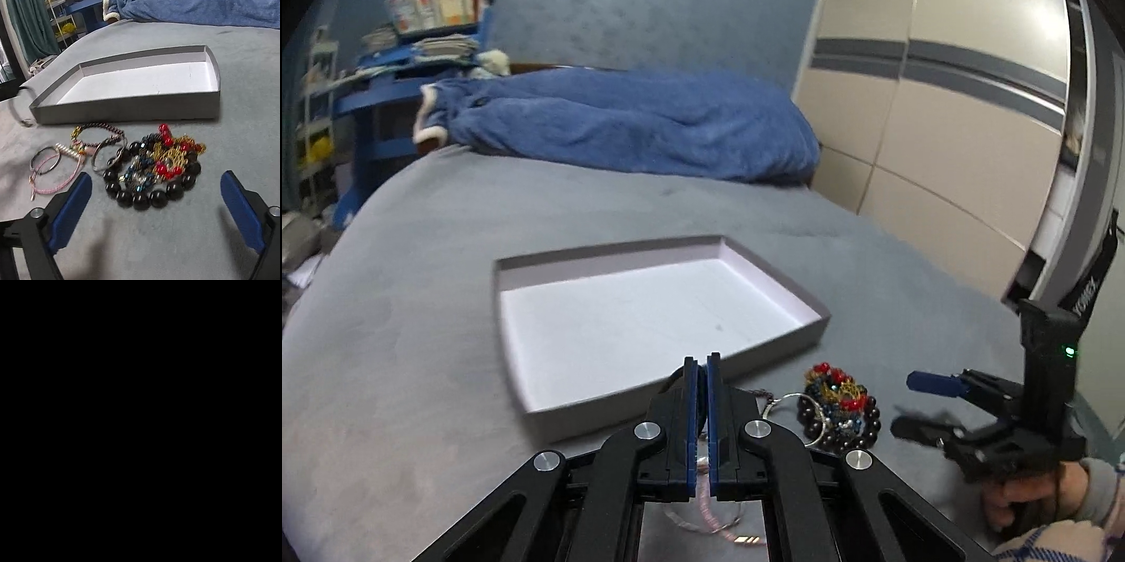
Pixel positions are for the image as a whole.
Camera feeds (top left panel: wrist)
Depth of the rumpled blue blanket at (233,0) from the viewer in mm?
640 millimeters.
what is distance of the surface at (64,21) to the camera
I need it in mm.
1856 millimeters.
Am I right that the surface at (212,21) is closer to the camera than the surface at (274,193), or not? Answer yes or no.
No.
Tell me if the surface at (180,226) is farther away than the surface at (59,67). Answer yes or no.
No.
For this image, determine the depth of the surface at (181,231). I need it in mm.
125 millimeters.
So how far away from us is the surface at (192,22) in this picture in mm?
792 millimeters.
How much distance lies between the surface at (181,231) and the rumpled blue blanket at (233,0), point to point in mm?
1005 millimeters.
